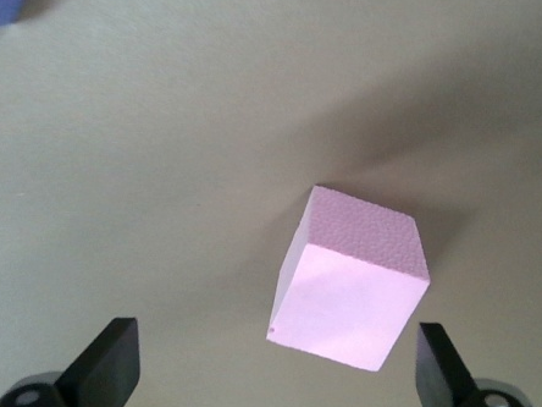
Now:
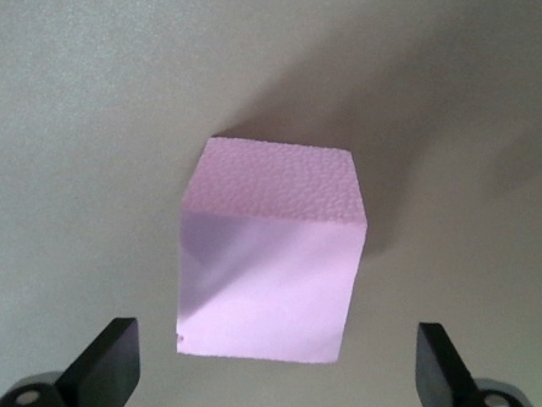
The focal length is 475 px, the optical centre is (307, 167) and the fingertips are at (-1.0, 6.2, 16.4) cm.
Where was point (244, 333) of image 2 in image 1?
[319, 336]
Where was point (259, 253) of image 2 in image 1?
[349, 284]
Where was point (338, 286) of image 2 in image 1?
[397, 318]
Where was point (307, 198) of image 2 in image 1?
[389, 252]
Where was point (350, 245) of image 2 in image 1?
[415, 292]
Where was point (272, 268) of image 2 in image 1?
[354, 296]
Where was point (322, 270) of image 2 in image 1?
[390, 305]
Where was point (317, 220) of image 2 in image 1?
[397, 270]
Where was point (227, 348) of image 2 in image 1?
[303, 344]
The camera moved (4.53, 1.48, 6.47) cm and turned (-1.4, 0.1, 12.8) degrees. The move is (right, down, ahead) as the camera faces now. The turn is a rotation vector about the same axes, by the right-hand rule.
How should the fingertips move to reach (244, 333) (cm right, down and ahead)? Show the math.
In image 1: (319, 336)
Lens distortion: small
With the camera's turn undone = (319, 336) rotated by (1.4, -0.1, -12.8) degrees = (354, 316)
Shift in x = 354 - 244 = 110 px
Pixels from centre = 354 - 307 = 47 px
Depth = (focal length × move right - pixels from centre × move ahead) / shift = (475 × 4.53 - 47 × 6.47) / 110 = (2151.75 - 304.09) / 110 = 1847.66 / 110 = 16.8 cm
Right of the camera = (x - centre x) × depth / focal length = (244 - 307) × 16.8 / 475 = -2.2 cm
Down from the camera = (y - centre y) × depth / focal length = (333 - 167) × 16.8 / 475 = 5.9 cm
Offset = (right, down, depth) - fingertips = (-2.2, 5.9, 16.8) - (-1.0, 6.2, 16.4) = (-1.2, -0.3, 0.4) cm
If I closed now, would that point be between the fingertips? yes
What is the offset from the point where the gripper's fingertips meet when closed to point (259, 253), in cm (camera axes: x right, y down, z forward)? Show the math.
In image 1: (349, 284)
Lens distortion: small
With the camera's turn undone = (349, 284) rotated by (1.4, -0.1, -12.8) degrees = (371, 260)
Shift in x = 371 - 259 = 112 px
Pixels from centre = 371 - 307 = 64 px
Depth = (focal length × move right - pixels from centre × move ahead) / shift = (475 × 4.53 - 64 × 6.47) / 112 = (2151.75 - 414.08) / 112 = 1737.67 / 112 = 15.5 cm
Right of the camera = (x - centre x) × depth / focal length = (259 - 307) × 15.5 / 475 = -1.6 cm
Down from the camera = (y - centre y) × depth / focal length = (253 - 167) × 15.5 / 475 = 2.8 cm
Offset = (right, down, depth) - fingertips = (-1.6, 2.8, 15.5) - (-1.0, 6.2, 16.4) = (-0.6, -3.4, -0.9) cm
If I closed now, would that point be between the fingertips? no
